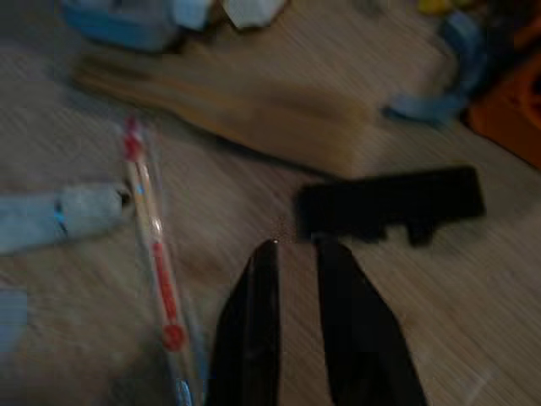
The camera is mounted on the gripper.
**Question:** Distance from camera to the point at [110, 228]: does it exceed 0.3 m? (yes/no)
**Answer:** no

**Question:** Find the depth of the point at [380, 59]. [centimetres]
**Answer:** About 15 cm from the camera.

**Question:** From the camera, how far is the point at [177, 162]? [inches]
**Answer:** I'd estimate 5 in.

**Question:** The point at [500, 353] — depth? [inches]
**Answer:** Approximately 5 in.

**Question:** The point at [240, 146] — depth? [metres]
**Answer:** About 0.14 m.

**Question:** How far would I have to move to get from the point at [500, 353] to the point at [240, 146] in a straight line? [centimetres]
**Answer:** Around 12 cm, point to point.

